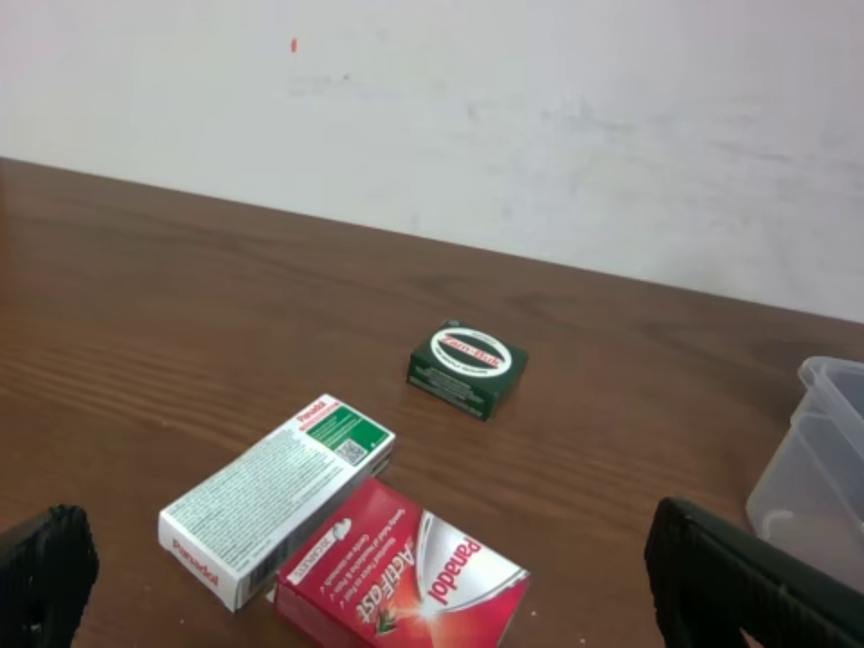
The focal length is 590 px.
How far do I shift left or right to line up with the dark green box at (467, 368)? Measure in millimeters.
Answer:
72 millimetres right
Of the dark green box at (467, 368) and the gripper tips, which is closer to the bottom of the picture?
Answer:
the gripper tips
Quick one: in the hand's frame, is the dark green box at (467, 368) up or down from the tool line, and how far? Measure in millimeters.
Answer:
121 millimetres down
